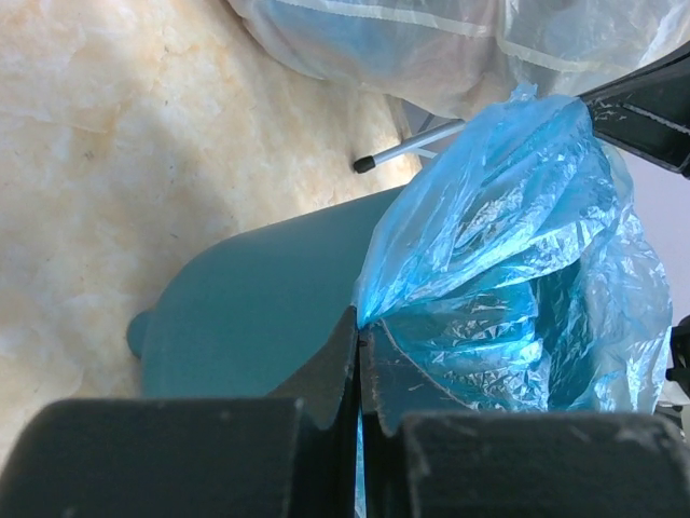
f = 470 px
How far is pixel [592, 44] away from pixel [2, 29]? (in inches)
The distance is about 17.7in.
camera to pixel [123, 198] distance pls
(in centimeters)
Maybe 34.7cm.
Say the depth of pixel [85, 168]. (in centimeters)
I'd say 32.7cm.
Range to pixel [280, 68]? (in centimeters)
About 52.0cm from the camera.
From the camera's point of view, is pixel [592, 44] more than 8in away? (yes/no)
yes
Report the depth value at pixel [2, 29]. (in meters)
Depth: 0.294m.
